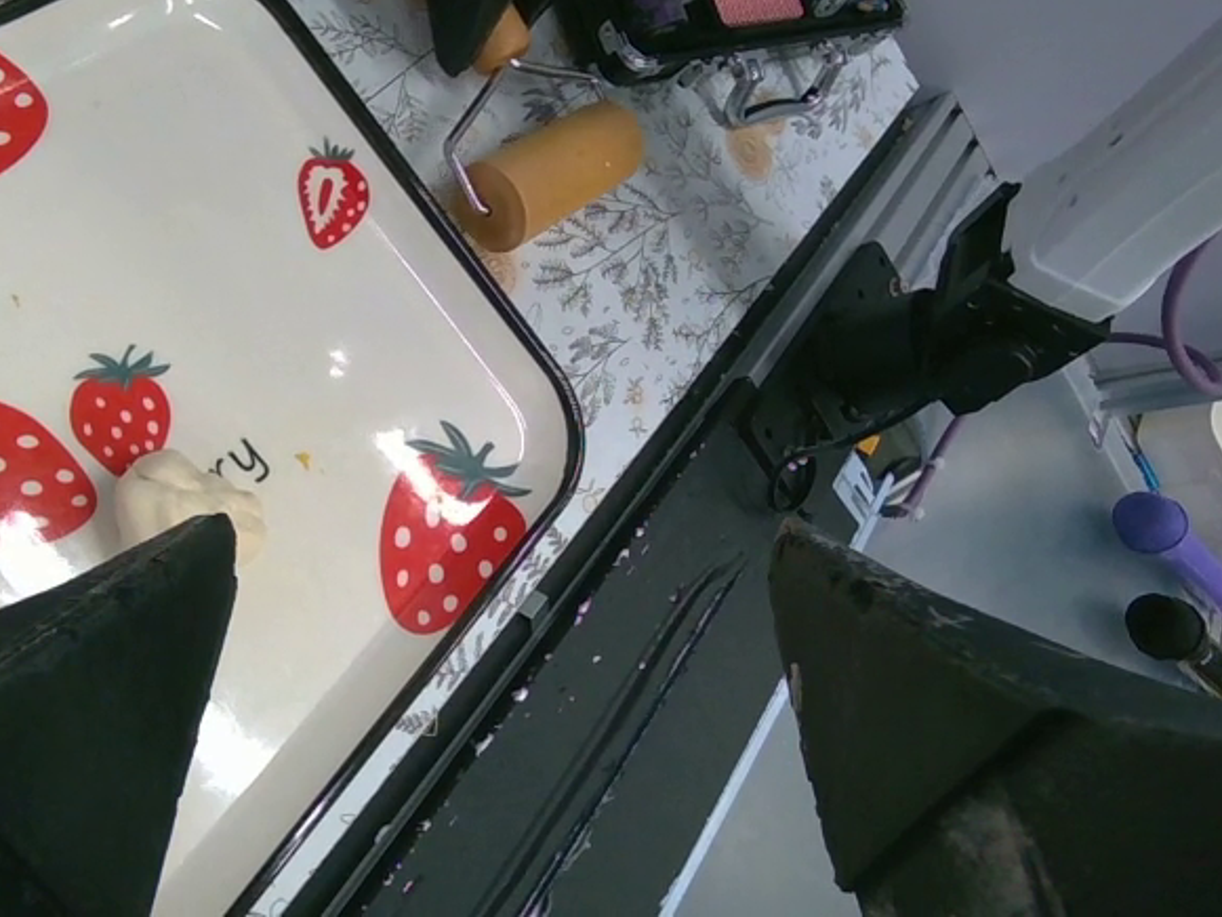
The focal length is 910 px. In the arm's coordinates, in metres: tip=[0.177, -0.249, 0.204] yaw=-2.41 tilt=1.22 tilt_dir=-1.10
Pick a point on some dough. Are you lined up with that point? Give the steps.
Dough: pixel (165, 495)
Going straight down, the gripper lands at: (167, 599)
Error right in the picture ≈ -0.013 m
Error up in the picture ≈ 0.029 m
Picture right, in the arm's axes = (cos(yaw), sin(yaw)) = (cos(-2.41), sin(-2.41)) = (-0.744, -0.668)
Picture up, in the arm's axes = (-sin(yaw), cos(yaw)) = (0.668, -0.744)
Move = error right * picture right + error up * picture up = -0.013 * (-0.744, -0.668) + 0.029 * (0.668, -0.744) = (0.029, -0.013) m
Goal = tip + move = (0.177, -0.249) + (0.029, -0.013) = (0.206, -0.262) m
Distance to move = sqrt(0.029^2 + (-0.013)^2) = 0.032 m
Lined up (within 0.02 m)? 0.032 >= 0.02, so no
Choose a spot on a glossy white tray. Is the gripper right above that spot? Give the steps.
Glossy white tray: pixel (47, 196)
Going straight down, the gripper lands at: (167, 599)
Error right in the picture ≈ -0.054 m
Error up in the picture ≈ 0.129 m
Picture right, in the arm's axes = (cos(yaw), sin(yaw)) = (cos(-2.41), sin(-2.41)) = (-0.744, -0.668)
Picture up, in the arm's axes = (-sin(yaw), cos(yaw)) = (0.668, -0.744)
Move = error right * picture right + error up * picture up = -0.054 * (-0.744, -0.668) + 0.129 * (0.668, -0.744) = (0.126, -0.060) m
Goal = tip + move = (0.177, -0.249) + (0.126, -0.060) = (0.303, -0.309) m
Distance to move = sqrt(0.126^2 + (-0.060)^2) = 0.140 m
Lined up (within 0.02 m)? 0.140 >= 0.02, so no
